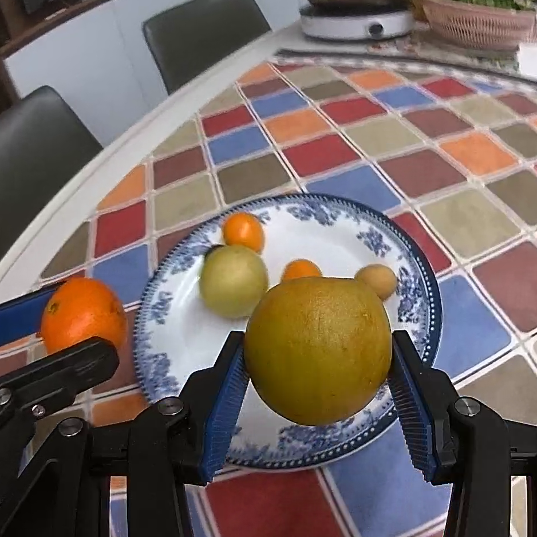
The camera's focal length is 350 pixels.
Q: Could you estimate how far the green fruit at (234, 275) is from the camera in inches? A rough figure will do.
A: 9
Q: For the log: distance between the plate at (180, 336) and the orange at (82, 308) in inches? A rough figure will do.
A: 5
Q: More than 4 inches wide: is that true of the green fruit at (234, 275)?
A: nope
